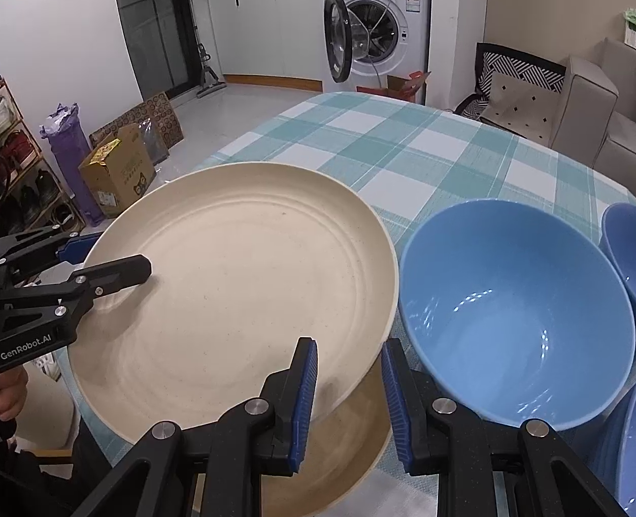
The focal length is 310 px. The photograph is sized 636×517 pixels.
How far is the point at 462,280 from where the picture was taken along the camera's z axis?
8.62 inches

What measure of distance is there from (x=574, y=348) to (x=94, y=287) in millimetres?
319

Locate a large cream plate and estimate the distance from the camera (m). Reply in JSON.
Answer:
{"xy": [237, 296], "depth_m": 0.182}

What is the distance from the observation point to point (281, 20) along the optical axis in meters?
1.56

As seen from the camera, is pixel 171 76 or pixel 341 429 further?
pixel 171 76

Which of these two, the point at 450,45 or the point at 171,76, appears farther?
the point at 171,76

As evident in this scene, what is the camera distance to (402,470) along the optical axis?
0.17 metres

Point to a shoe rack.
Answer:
[20, 171]

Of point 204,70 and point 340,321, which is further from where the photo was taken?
point 204,70

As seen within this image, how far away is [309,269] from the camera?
0.19 metres

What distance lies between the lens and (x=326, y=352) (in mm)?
155

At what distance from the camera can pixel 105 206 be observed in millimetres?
1158

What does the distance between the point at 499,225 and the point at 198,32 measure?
8.922 feet

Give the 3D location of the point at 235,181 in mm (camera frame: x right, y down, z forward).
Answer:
(-61, -57, 219)

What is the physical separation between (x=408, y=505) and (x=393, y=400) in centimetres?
13.5

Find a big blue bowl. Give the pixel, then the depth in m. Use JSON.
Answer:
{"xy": [511, 316], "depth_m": 0.213}

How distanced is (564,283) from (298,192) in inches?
8.42

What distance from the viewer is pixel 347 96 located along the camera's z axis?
0.59 metres

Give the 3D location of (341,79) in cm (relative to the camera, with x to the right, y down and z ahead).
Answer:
(8.9, -81.7, 125.5)

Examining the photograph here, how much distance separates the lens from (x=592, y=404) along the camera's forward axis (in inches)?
4.02
